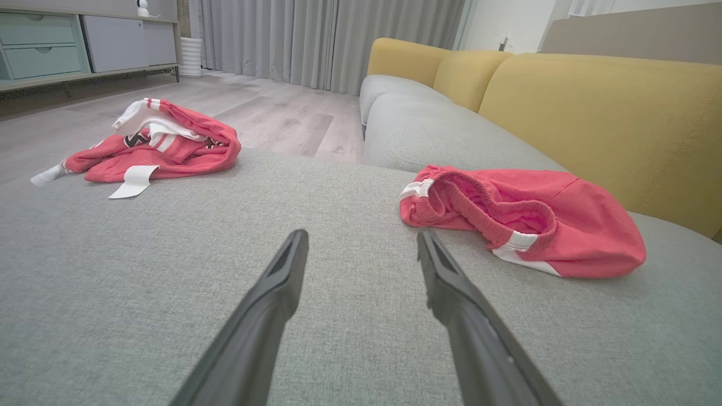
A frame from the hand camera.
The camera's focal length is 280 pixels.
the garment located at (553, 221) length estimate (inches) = 9.4
